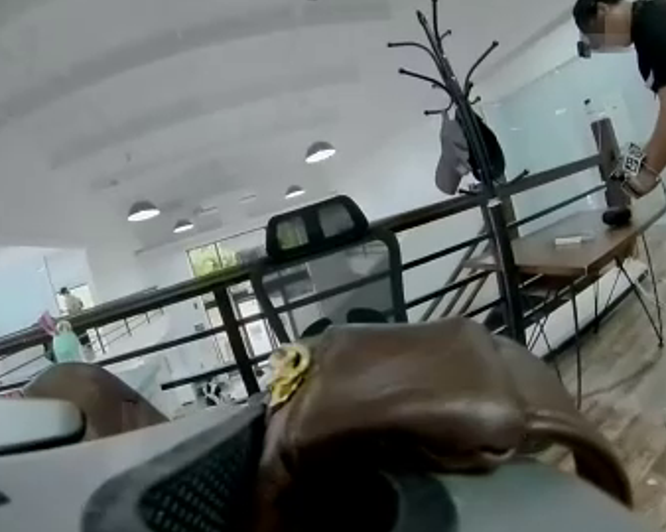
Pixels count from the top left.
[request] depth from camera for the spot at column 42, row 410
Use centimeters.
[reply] About 10.6 centimeters
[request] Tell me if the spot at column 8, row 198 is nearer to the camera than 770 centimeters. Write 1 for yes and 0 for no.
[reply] 1
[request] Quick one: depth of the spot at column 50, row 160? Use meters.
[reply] About 3.205 meters
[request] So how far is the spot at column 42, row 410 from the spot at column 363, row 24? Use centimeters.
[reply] About 455.8 centimeters
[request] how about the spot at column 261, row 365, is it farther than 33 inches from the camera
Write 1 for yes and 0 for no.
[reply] 1
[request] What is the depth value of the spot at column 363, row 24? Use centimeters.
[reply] About 328.0 centimeters
